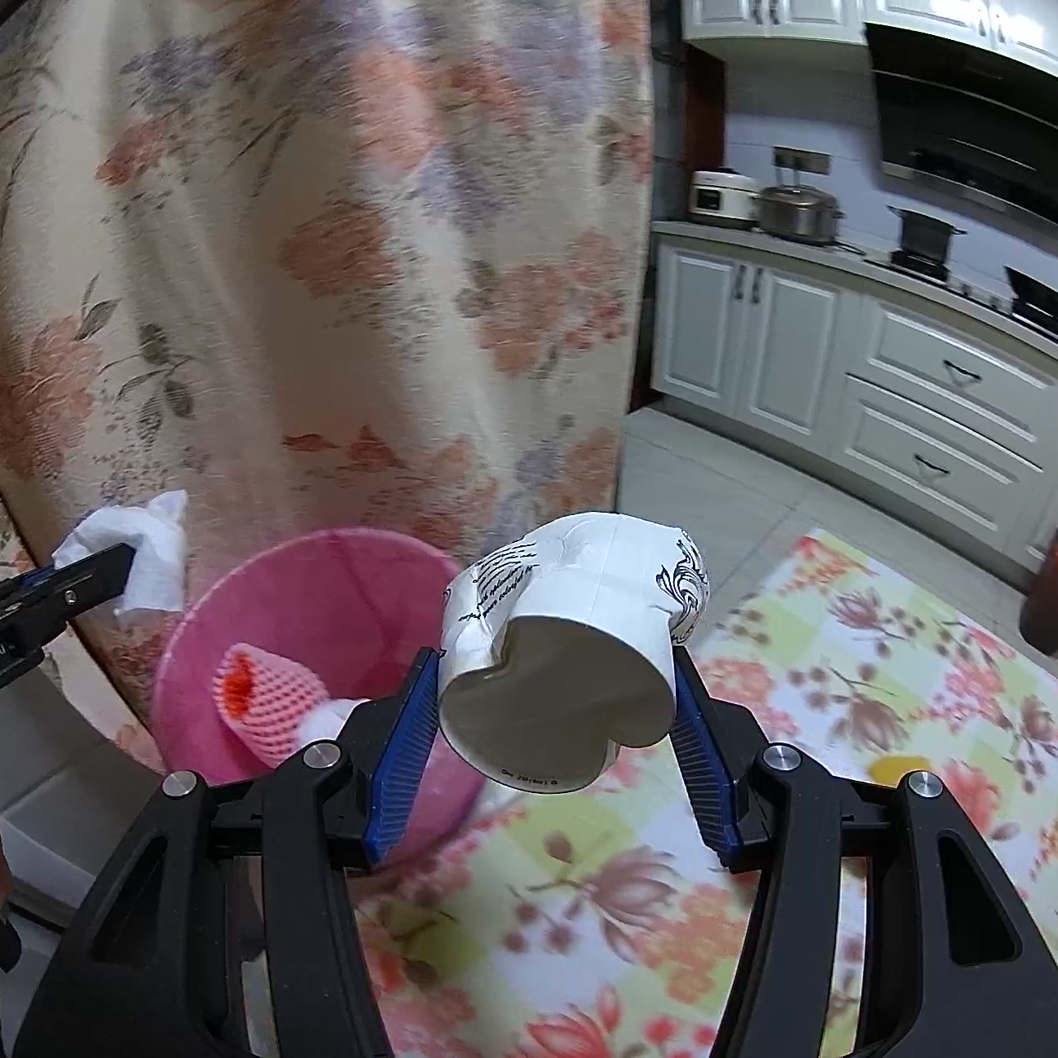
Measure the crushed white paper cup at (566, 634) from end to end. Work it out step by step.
Real size ≈ 7.1 cm
Endpoints: (527, 790), (598, 513)
Size in pixels = √((598 - 527)² + (790 - 513)²) = 286 px
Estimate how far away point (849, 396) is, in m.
1.36
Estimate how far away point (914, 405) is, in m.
1.20
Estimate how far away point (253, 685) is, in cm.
30.4
